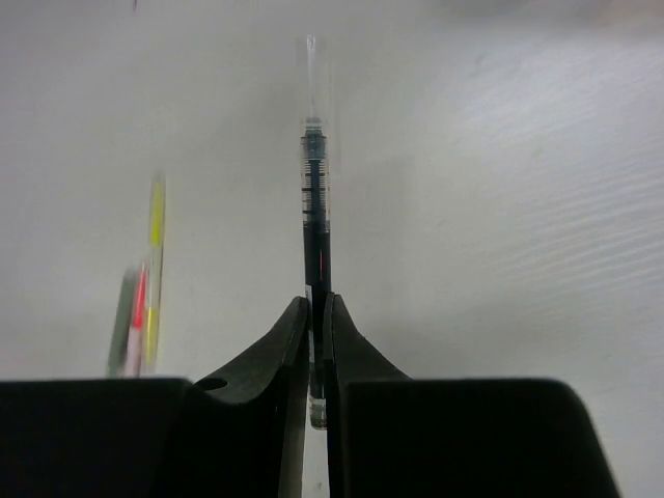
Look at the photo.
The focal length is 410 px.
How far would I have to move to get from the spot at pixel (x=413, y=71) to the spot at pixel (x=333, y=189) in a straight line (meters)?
About 0.081 m apart.
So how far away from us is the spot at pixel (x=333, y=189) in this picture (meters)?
About 0.253 m from the camera.
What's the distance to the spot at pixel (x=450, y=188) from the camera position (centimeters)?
It's roughly 22.8 cm from the lens.
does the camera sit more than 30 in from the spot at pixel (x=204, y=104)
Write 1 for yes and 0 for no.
0
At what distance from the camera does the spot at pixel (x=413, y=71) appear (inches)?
It's 9.0 in away.
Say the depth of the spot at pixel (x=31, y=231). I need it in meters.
Roughly 0.357 m from the viewpoint.
